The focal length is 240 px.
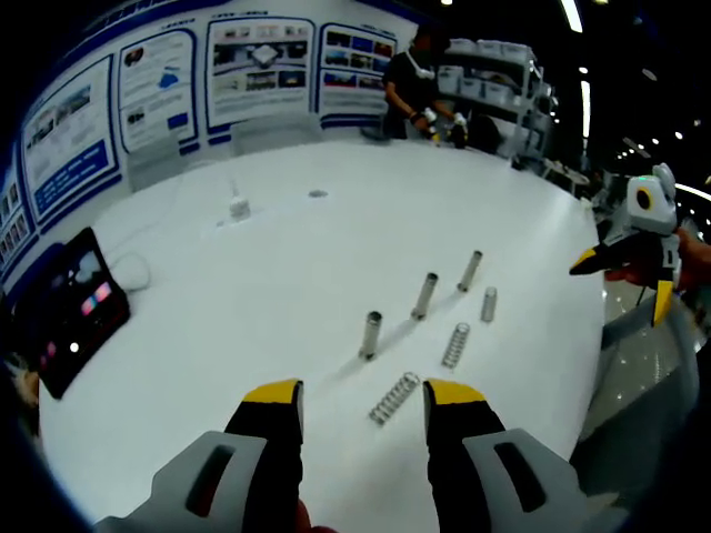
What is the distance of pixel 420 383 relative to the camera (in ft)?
0.626

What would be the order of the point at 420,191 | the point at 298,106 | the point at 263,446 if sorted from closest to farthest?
the point at 263,446, the point at 420,191, the point at 298,106

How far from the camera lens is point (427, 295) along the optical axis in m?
0.225

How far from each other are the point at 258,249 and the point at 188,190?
17.40 inches

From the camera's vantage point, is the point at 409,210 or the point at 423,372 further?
the point at 409,210

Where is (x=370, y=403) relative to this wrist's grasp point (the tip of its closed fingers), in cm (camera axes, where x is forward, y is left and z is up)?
(6.0, -0.6, -5.1)

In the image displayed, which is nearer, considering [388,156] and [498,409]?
[498,409]

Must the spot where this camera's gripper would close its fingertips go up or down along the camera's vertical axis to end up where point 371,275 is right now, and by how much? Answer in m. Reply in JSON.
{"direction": "up", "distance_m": 0.054}

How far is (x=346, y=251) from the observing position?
1.086 feet

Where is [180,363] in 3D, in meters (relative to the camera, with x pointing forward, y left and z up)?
(0.175, 0.181, -0.093)

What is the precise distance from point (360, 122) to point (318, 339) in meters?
2.598

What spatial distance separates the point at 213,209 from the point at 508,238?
2.022ft

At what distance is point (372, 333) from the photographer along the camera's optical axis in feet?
0.590

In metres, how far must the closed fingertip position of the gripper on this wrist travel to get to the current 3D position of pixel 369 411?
0.078

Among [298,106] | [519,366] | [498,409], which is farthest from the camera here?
[298,106]

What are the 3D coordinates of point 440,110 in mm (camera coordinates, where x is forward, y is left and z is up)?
(1232, -539, 1075)

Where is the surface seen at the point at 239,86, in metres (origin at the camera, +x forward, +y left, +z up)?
(1.264, 0.963, 1.496)

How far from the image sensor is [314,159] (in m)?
0.717

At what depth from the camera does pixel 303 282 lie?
0.279 metres

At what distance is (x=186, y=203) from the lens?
0.448 metres

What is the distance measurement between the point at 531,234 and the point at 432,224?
27.1cm

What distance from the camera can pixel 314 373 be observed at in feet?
0.634

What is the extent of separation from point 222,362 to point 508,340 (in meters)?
0.307

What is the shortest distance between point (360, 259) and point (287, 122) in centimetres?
88.8

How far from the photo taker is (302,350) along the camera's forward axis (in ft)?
0.689

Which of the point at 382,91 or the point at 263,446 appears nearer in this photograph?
the point at 263,446

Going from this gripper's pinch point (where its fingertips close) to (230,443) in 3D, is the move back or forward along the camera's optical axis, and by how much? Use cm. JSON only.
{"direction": "back", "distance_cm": 6.4}
